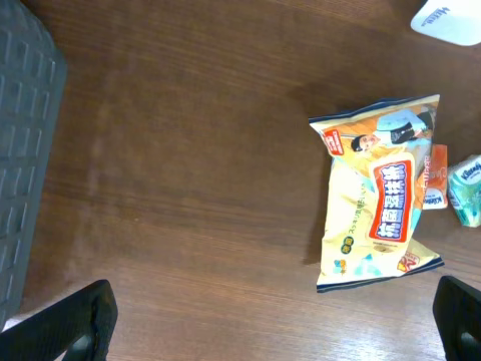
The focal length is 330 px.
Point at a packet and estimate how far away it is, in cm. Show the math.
Location: (435, 201)
Endpoints: (435, 144), (435, 209)
Apparent span = 209 - 144 = 65 px
Actual span ≈ 7.5 cm
Depth = focal length * actual span / apparent span = 330 * 7.5 / 65 = 38.1 cm
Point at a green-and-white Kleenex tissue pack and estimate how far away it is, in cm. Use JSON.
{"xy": [475, 192], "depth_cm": 38.0}
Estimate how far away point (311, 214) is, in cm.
39.2
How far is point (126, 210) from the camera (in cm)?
37.2
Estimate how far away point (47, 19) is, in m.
0.353
